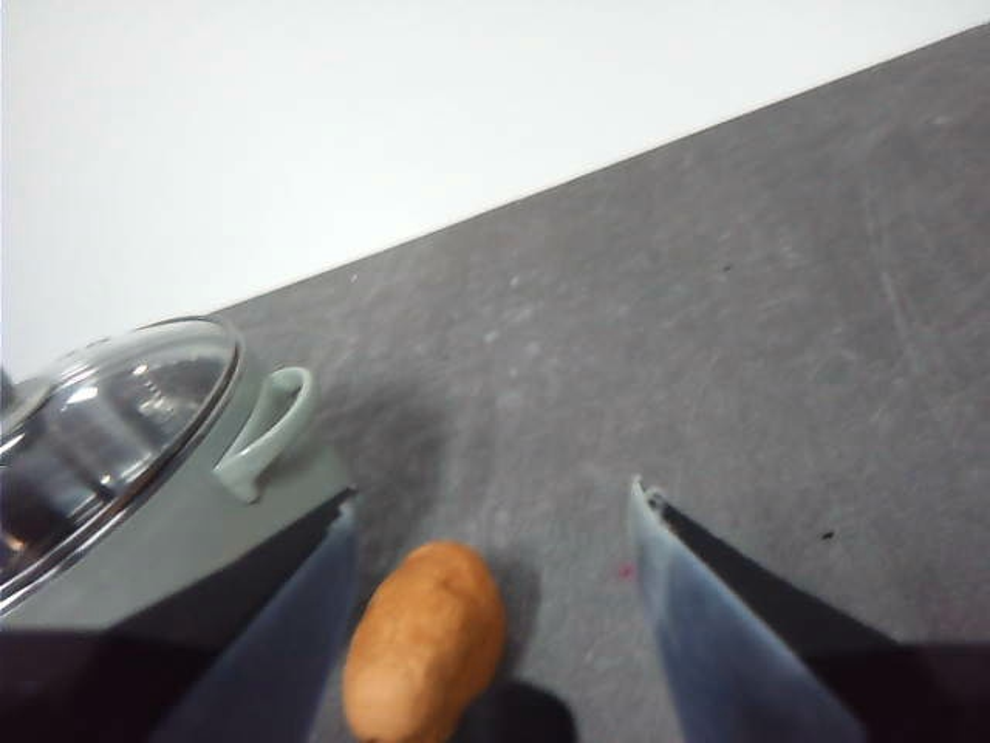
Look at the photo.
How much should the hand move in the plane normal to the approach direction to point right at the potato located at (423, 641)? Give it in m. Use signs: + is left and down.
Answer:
[0.033, 0.131]
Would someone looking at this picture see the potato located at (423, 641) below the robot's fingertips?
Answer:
yes
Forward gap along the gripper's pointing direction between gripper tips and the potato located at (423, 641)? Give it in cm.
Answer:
10.7
